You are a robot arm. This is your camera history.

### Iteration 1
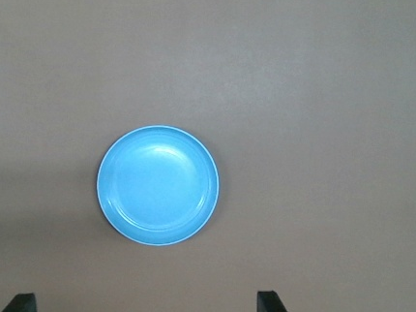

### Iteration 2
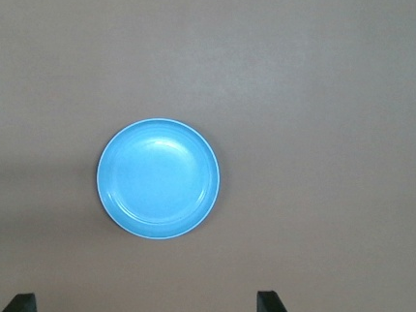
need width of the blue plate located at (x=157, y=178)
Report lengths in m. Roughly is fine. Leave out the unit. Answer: 0.20
